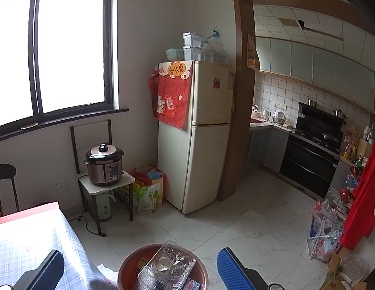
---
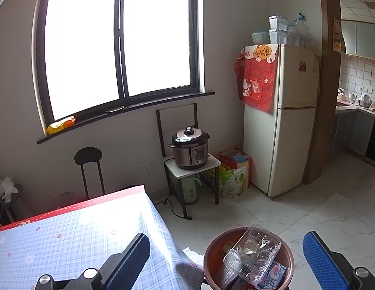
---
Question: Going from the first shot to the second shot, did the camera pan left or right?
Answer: Left.

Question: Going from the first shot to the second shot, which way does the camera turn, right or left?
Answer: Left.

